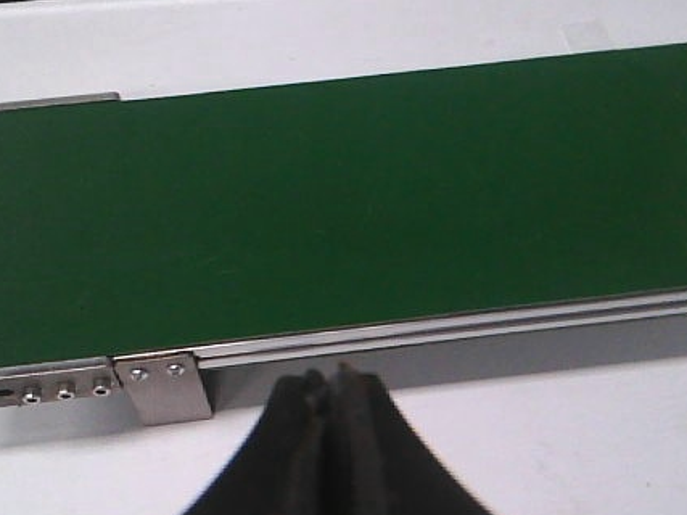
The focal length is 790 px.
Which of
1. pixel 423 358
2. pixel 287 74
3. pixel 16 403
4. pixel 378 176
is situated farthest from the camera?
pixel 287 74

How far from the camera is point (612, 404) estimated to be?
0.39m

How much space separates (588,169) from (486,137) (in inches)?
2.00

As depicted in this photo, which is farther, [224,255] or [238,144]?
[238,144]

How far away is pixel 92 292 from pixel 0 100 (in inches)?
8.79

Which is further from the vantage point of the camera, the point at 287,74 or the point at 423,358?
the point at 287,74

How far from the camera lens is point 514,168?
38.4cm

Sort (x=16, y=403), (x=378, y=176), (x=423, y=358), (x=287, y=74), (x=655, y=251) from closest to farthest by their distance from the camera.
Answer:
(x=16, y=403) → (x=655, y=251) → (x=378, y=176) → (x=423, y=358) → (x=287, y=74)

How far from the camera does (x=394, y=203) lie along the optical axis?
373mm

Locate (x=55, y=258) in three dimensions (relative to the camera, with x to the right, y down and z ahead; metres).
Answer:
(-0.131, 0.000, 0.357)

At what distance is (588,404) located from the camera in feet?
1.29

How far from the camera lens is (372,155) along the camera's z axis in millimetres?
390

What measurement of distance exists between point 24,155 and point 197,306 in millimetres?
128

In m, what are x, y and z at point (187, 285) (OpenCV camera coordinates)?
(-0.069, 0.012, 0.349)

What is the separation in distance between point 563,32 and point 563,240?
23.1 cm

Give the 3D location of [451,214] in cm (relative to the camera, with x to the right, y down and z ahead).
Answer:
(5.0, -2.0, 37.0)

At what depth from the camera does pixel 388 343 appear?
0.35 m

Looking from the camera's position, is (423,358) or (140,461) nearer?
(140,461)

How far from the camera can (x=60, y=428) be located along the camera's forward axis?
385 mm

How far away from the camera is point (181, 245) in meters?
0.36

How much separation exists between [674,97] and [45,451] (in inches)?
14.11

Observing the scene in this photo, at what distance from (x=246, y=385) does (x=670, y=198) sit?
222 millimetres

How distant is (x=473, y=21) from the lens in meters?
0.54
